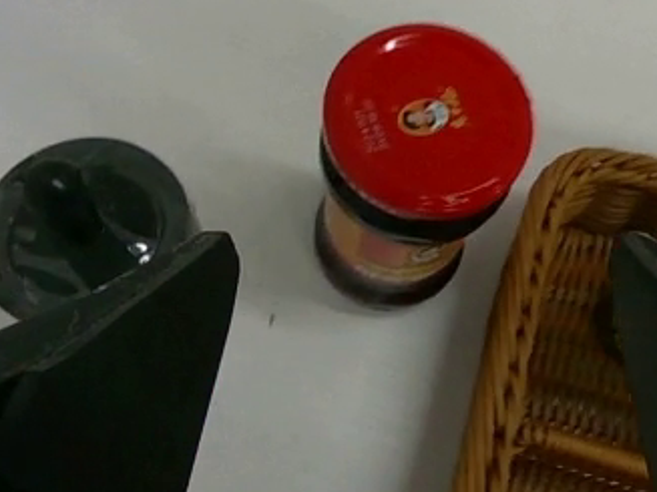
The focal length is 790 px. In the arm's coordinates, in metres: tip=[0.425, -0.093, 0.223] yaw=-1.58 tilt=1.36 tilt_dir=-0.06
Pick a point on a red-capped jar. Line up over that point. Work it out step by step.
Red-capped jar: pixel (426, 111)
Where the gripper would land: (328, 421)
Error right in the picture ≈ 0.013 m
Error up in the picture ≈ 0.071 m
Picture right, in the arm's axes = (cos(yaw), sin(yaw)) = (cos(-1.58), sin(-1.58)) = (-0.009, -1.000)
Picture up, in the arm's axes = (-sin(yaw), cos(yaw)) = (1.000, -0.009)
Move = error right × picture right + error up × picture up = 0.013 × (-0.009, -1.000) + 0.071 × (1.000, -0.009) = (0.071, -0.014) m
New position = tip + move = (0.425, -0.093) + (0.071, -0.014) = (0.496, -0.107) m
Length of the move = √(0.071² + (-0.014)²) = 0.072 m
Already lined up (within 0.02 m)? 0.072 ≥ 0.02, so no
